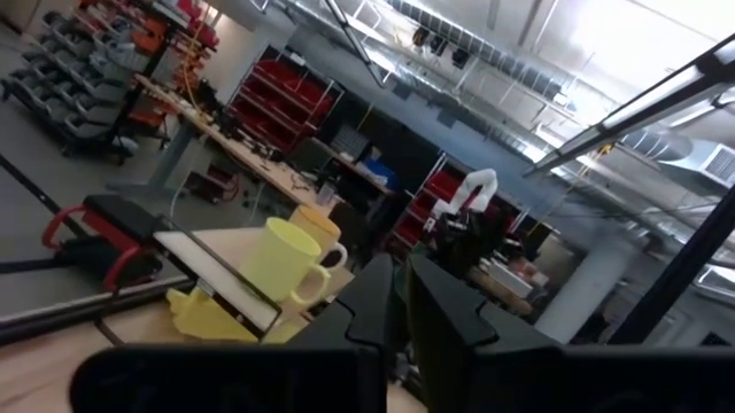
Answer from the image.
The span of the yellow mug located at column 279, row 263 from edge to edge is 11 cm.
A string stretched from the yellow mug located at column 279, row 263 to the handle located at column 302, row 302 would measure 7 cm.
